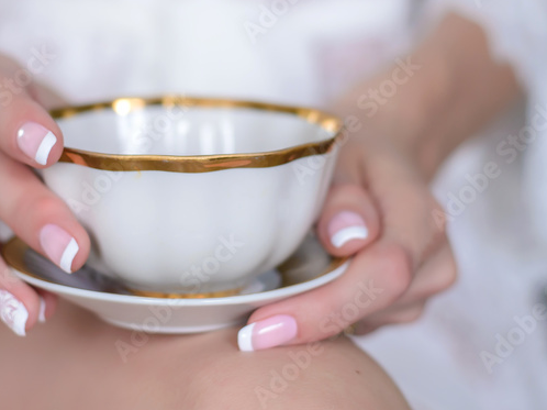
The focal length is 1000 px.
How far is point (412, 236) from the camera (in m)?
0.42
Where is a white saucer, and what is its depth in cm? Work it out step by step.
Location: (174, 310)
Opposite edges: (19, 277), (345, 267)
Span in the image = √((345 − 19)² + (277 − 267)²) = 326 px
Physical span ≈ 12.8 cm
Depth = focal length × physical span / span in the image = 1000 × 12.8 / 326 = 39.3 cm
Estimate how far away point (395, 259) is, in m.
0.41
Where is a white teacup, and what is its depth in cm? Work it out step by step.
Location: (193, 188)
Opposite edges: (53, 190), (330, 181)
Span in the image = √((330 − 53)² + (190 − 181)²) = 277 px
Physical span ≈ 10.6 cm
Depth = focal length × physical span / span in the image = 1000 × 10.6 / 277 = 38.3 cm
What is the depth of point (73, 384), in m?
0.41
